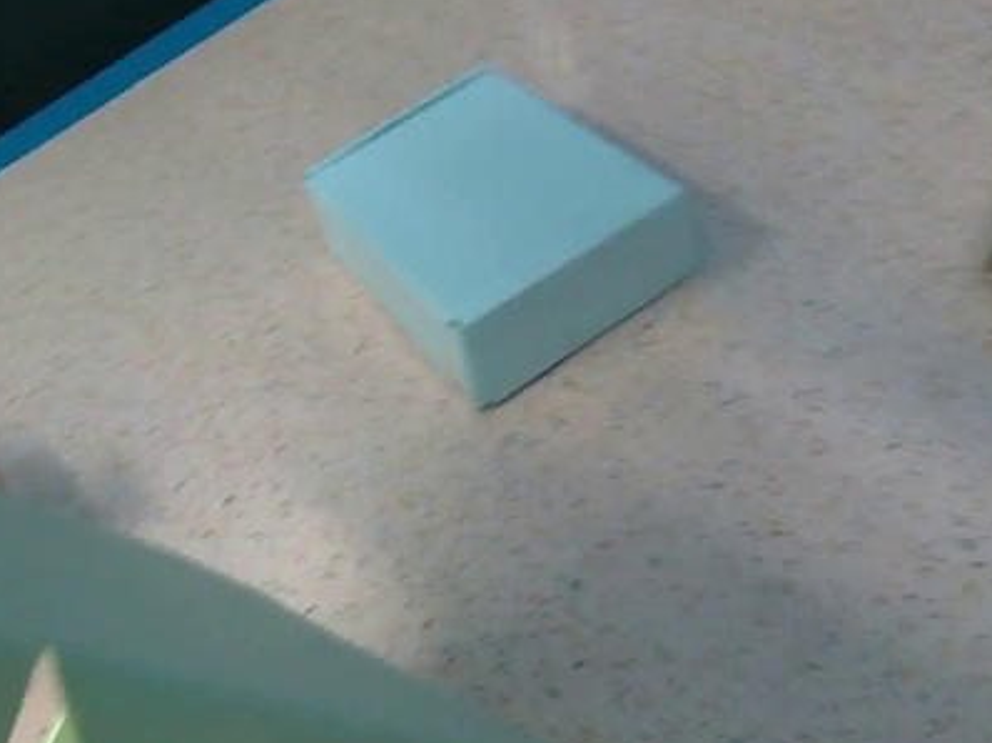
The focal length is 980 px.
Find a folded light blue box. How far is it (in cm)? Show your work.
Pixel: (502, 223)
Endpoints: (382, 302), (617, 143)
Size in pixels = sqrt((617 - 382)**2 + (302 - 143)**2) = 284 px
Physical size ~ 11.6 cm
Depth = focal length * physical size / size in pixels = 980 * 11.6 / 284 = 40.0 cm
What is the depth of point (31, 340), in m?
0.483
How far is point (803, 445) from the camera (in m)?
0.334
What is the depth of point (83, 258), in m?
0.518
